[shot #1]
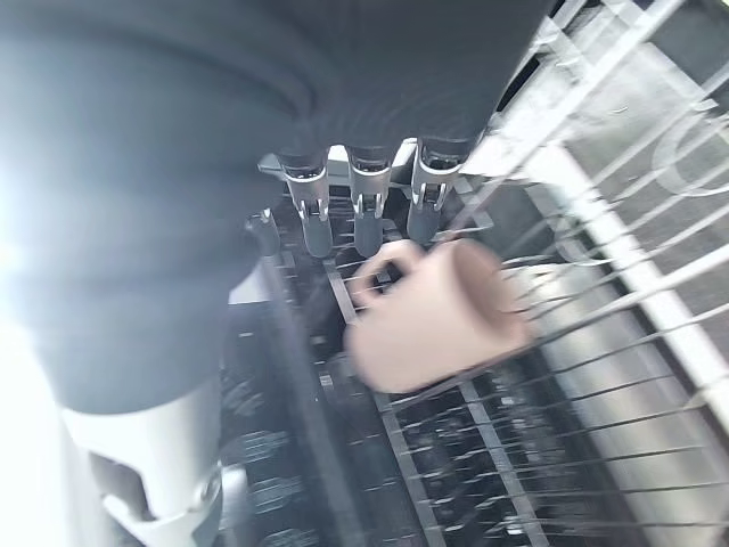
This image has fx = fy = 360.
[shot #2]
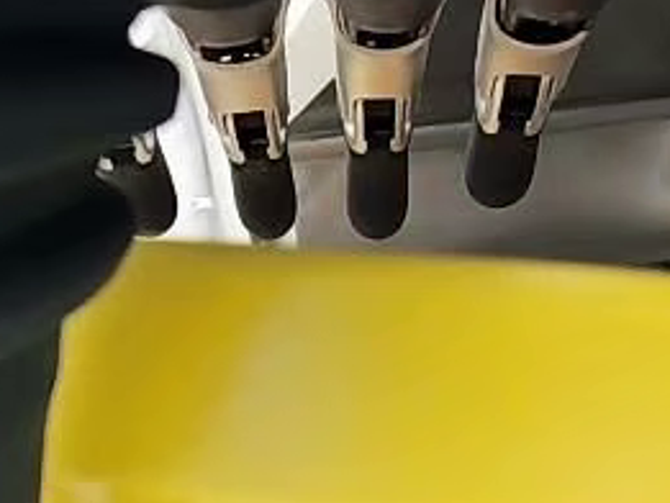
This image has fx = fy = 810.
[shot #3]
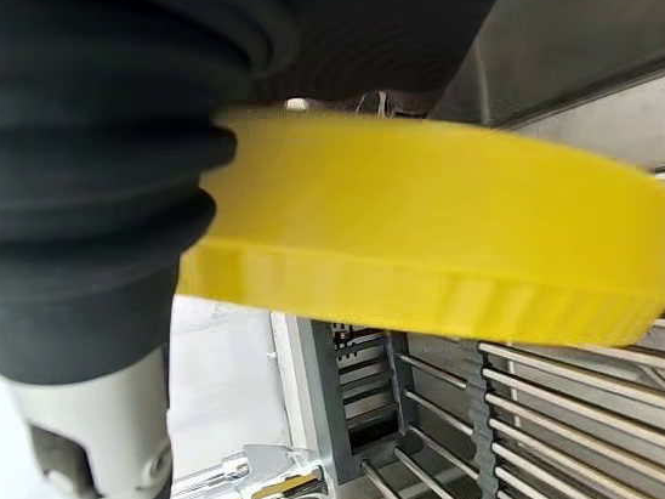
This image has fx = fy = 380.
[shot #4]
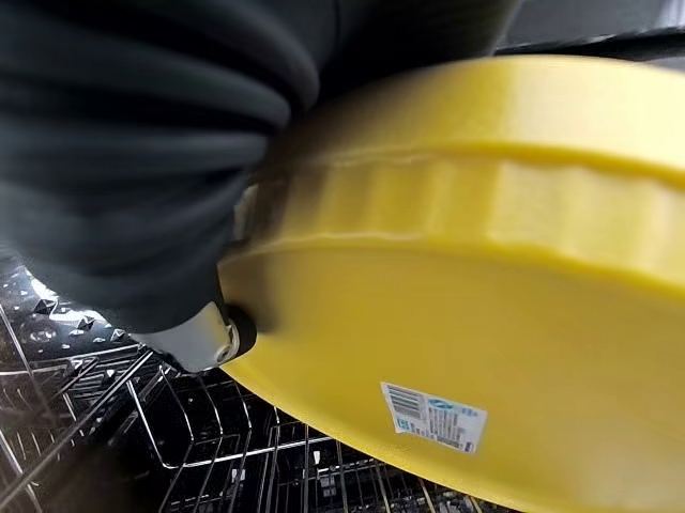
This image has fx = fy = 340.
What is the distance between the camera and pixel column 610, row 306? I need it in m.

0.071 meters

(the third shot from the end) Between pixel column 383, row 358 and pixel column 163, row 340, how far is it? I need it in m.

0.038 meters

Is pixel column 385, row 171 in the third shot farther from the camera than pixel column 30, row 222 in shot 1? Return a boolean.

true

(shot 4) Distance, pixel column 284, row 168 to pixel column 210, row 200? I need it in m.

0.020 meters

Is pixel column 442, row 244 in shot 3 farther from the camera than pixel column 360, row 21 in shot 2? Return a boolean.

false

